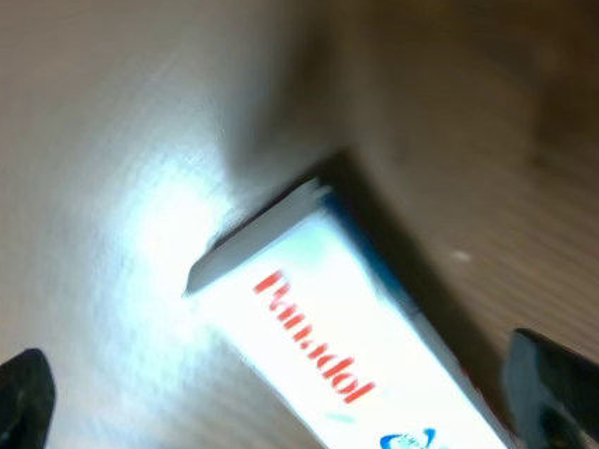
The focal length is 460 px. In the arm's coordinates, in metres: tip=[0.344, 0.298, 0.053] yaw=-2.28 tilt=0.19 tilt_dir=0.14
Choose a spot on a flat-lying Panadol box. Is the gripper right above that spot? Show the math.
Flat-lying Panadol box: at (296, 291)
Where the gripper would land: (286, 291)
Offset right in the image ≈ 0.003 m
Offset up in the image ≈ 0.000 m
Image right, in the arm's axes = (cos(yaw), sin(yaw)) = (cos(-2.28), sin(-2.28)) = (-0.651, -0.759)
Image up, in the arm's axes = (-sin(yaw), cos(yaw)) = (0.759, -0.651)
Move = offset right × image right + offset up × image up = 0.003 × (-0.651, -0.759) + 0.000 × (0.759, -0.651) = (-0.002, -0.002) m
Goal = tip + move = (0.344, 0.298) + (-0.002, -0.002) = (0.342, 0.296) m
Length of the move = √((-0.002)² + (-0.002)²) = 0.003 m
Lined up (within 0.02 m)? 0.003 < 0.02, so yes
